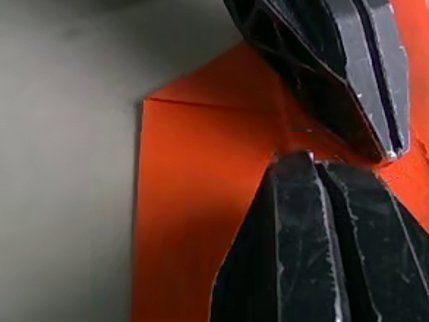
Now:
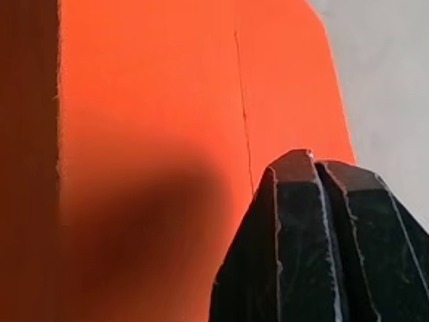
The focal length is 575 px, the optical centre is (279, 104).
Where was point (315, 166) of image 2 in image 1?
on the gripper
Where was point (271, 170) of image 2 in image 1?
on the gripper
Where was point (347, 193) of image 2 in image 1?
on the gripper
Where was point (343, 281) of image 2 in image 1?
on the gripper
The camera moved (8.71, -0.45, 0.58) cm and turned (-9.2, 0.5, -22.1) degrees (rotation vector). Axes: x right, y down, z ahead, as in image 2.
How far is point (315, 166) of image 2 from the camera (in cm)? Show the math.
In image 1: it moves with the camera, so can't triangulate
Depth ≈ 9.1 cm
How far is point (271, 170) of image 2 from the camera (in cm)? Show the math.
In image 1: it moves with the camera, so can't triangulate
Depth ≈ 8.7 cm
